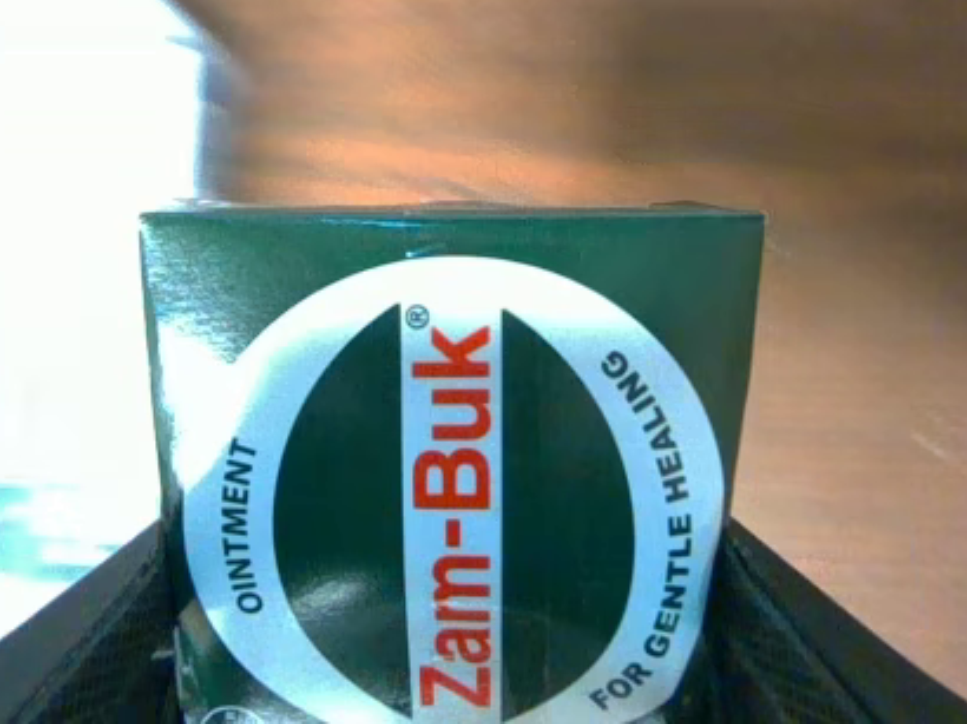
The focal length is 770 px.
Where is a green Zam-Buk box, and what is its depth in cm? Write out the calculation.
Pixel: (449, 373)
Edge pixels: (162, 466), (733, 464)
Size in pixels = √((733 - 162)² + (466 - 464)²) = 571 px
True size ≈ 5.3 cm
Depth = focal length · true size / size in pixels = 770 · 5.3 / 571 = 7.1 cm
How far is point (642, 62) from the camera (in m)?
0.240
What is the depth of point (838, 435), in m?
0.221
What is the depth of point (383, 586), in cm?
7.2
